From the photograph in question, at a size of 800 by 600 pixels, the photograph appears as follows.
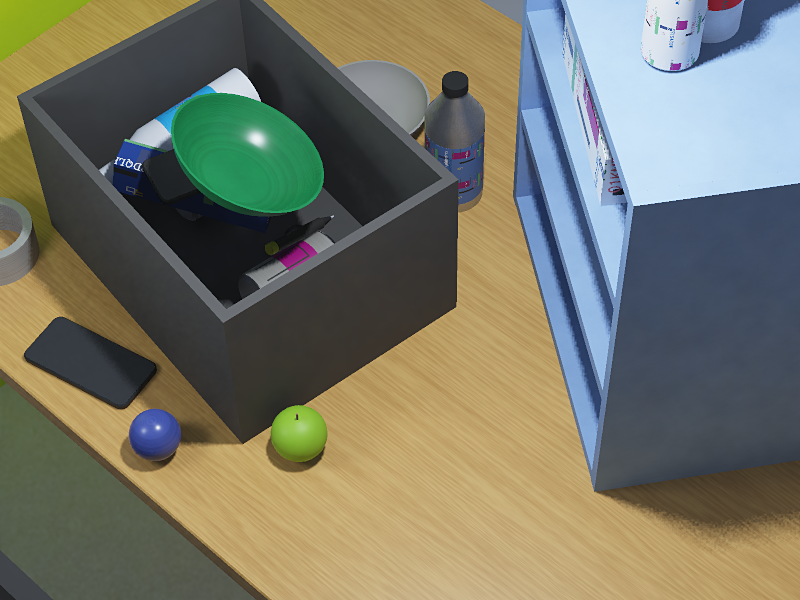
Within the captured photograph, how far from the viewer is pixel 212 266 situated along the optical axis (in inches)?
79.91

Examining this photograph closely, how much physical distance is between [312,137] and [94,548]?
0.83 meters

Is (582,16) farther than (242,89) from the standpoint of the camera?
No

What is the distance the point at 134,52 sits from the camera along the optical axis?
1.96 m

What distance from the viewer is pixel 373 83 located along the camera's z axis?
2.19m

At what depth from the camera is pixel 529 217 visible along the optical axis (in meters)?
2.05

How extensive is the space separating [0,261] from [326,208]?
0.39m

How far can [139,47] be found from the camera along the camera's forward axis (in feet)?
6.43

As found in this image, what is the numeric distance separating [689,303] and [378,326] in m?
0.43

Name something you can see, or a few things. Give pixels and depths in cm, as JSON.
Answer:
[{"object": "marker", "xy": [296, 235], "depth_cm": 194.3}, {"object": "bowl", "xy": [246, 155], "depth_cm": 191.4}]

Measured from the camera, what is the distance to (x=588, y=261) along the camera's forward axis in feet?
5.96

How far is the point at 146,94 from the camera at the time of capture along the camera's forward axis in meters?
2.02

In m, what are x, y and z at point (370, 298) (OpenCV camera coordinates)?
(-0.032, -0.002, 1.857)

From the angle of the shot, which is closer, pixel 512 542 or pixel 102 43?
pixel 512 542

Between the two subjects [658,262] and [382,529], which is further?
[382,529]

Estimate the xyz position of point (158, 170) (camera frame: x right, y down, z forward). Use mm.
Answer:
(-267, -143, 1912)

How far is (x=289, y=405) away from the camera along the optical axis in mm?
1892

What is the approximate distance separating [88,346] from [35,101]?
28.0 cm
